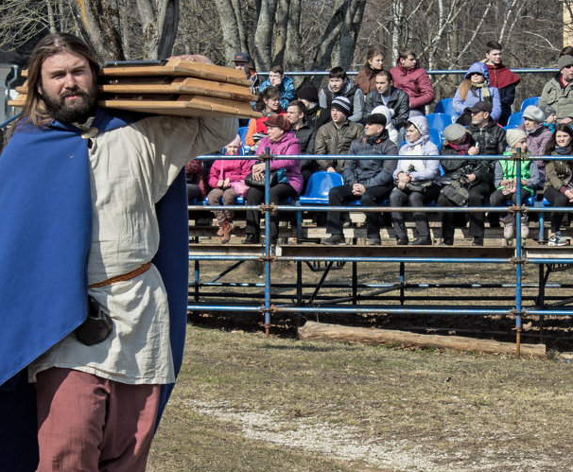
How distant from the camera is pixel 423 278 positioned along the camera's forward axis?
19.7 m

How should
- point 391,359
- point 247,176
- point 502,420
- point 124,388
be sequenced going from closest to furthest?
point 124,388 < point 502,420 < point 391,359 < point 247,176

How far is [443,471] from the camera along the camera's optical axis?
7.02 meters

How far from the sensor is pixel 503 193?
1218cm

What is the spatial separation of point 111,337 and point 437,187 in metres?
8.65

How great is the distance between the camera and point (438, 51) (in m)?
36.8

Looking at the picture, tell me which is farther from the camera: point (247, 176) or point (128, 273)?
point (247, 176)

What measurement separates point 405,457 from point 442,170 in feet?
18.8

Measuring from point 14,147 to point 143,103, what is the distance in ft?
1.50

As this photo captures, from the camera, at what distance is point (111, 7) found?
13.7 metres

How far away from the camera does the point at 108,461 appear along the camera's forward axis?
13.7 ft

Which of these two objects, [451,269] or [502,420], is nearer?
[502,420]

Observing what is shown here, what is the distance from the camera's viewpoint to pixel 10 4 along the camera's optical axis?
42639mm

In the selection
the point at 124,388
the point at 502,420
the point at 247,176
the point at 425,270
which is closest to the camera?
the point at 124,388

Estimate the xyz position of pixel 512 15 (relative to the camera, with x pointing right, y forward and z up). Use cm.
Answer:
(688, 3788, 672)

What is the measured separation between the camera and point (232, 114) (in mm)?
4291

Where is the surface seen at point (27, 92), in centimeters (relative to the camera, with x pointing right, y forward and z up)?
(-88, 423, 49)

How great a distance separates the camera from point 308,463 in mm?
6933

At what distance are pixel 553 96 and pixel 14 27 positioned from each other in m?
39.7

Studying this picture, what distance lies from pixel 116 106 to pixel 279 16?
48.9ft

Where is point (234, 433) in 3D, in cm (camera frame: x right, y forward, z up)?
(-32, 781, -124)

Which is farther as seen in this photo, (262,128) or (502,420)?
(262,128)

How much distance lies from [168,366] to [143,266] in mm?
352
